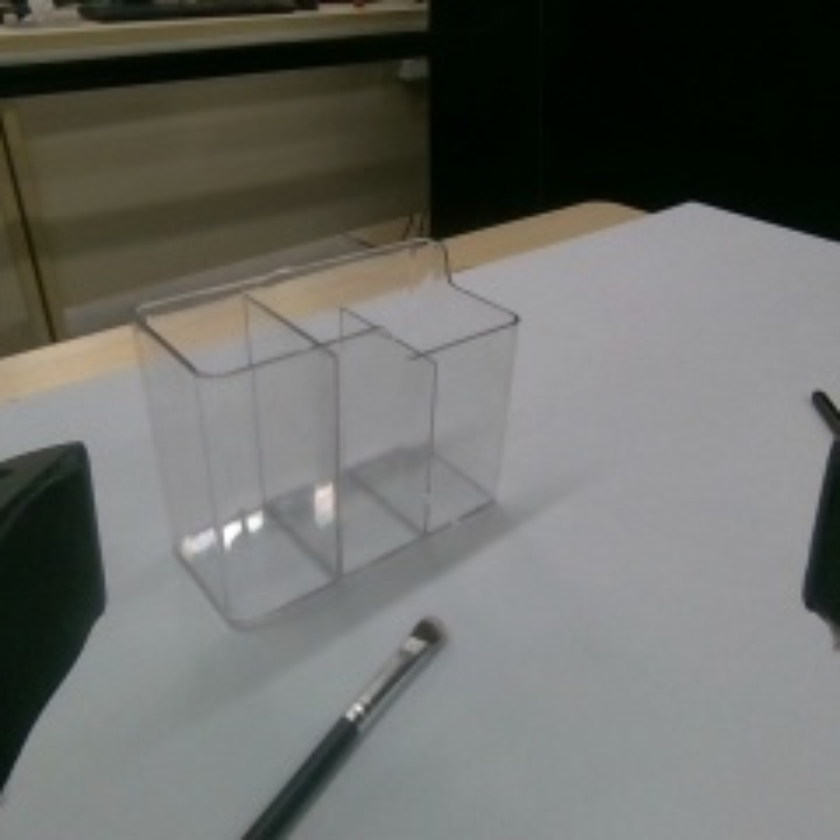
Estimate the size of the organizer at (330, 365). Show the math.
True size ≈ 13.1 cm
Edge pixels: (162, 471), (510, 391)
Apparent size = √((510 − 162)² + (471 − 391)²) = 357 px
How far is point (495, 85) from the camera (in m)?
1.433
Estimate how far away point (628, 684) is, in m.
0.245
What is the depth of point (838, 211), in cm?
108.2
